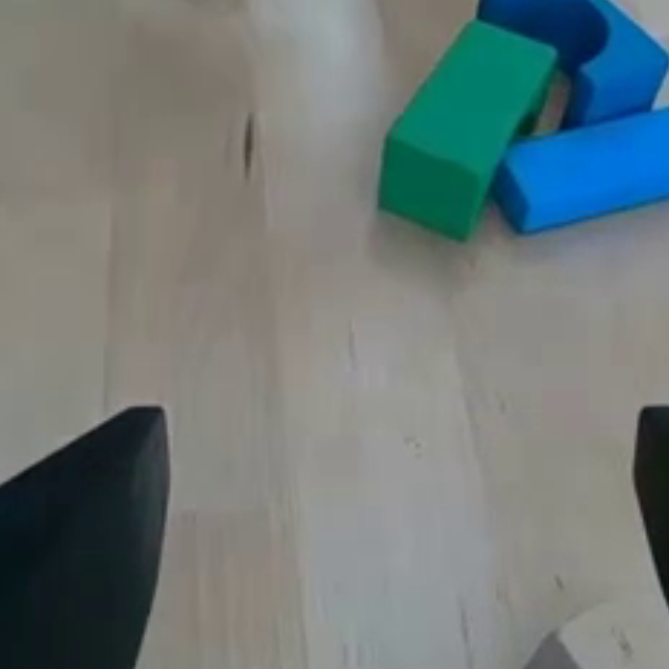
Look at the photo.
[INFO] grip width for the green bar near column 465, row 131: 32 mm.
[INFO] the green bar near column 465, row 131 depth: 263 mm.
[INFO] range to the blue bar near column 624, row 165: 275 mm.
[INFO] the green bar near column 465, row 131 measured length: 67 mm.
